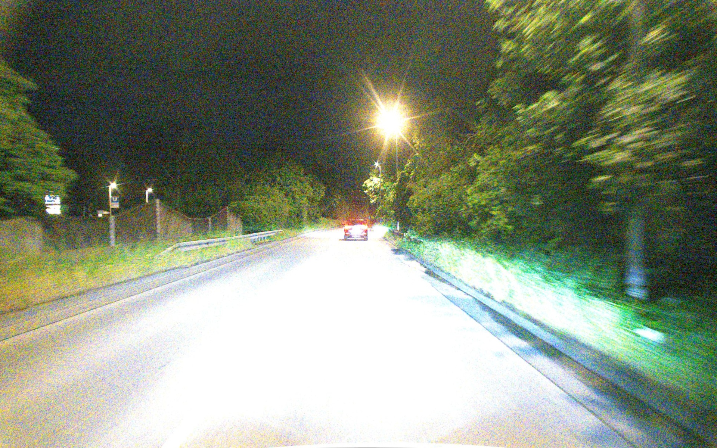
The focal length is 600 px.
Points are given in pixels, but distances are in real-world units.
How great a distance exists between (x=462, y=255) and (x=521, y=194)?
6658mm

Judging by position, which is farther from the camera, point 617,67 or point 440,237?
point 440,237

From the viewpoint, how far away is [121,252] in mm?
16706

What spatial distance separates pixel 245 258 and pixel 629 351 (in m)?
20.3

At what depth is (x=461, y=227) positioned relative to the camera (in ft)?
60.6

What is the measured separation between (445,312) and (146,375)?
559cm

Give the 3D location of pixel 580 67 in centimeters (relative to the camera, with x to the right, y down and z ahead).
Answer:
(303, -204, 846)

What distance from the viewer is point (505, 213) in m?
13.2

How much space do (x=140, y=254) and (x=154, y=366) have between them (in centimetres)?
1078

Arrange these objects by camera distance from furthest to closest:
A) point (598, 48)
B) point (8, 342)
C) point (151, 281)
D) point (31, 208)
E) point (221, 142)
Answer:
1. point (221, 142)
2. point (151, 281)
3. point (31, 208)
4. point (8, 342)
5. point (598, 48)

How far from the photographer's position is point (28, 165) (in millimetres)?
12516

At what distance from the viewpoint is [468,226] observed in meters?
17.9

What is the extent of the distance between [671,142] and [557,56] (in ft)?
12.8

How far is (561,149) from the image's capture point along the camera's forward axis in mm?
7536

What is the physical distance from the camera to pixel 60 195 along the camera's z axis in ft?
42.3

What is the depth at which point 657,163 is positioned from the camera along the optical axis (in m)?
5.26

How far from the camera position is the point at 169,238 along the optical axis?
22.5 m

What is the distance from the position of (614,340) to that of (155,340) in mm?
5558

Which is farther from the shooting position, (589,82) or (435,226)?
(435,226)

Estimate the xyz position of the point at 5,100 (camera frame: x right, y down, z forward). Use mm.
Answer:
(-7624, -2421, 12813)

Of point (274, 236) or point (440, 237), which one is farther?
point (274, 236)

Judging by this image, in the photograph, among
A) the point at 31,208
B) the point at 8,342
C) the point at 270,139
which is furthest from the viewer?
the point at 270,139

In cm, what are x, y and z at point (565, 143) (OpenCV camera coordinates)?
(255, -93, 766)
